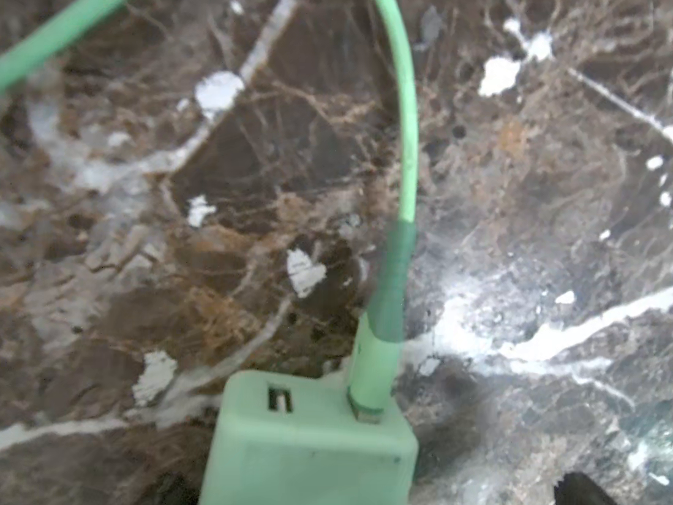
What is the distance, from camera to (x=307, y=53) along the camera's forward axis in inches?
3.50

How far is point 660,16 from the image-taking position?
3.91 inches

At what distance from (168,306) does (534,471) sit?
10.9 centimetres

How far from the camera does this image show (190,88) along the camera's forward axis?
8.7 cm

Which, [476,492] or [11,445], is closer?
[11,445]

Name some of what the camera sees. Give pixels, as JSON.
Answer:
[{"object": "mint green charger", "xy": [298, 496]}]

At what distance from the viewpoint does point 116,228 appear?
0.089 m

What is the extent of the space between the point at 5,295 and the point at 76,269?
0.014 m

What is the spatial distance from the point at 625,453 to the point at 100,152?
16.1 cm

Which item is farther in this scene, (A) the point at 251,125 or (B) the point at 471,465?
(B) the point at 471,465

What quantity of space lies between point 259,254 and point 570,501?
0.276 feet

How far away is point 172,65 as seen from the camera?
0.282 feet

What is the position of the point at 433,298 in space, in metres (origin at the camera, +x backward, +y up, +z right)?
(-0.101, -0.011, 0.025)

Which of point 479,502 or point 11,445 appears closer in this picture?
point 11,445

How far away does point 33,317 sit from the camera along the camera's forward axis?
89 mm

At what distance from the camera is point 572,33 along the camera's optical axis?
0.097m

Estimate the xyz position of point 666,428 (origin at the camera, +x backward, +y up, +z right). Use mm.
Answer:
(-120, -52, 105)

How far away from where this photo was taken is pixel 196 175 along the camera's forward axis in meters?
0.089
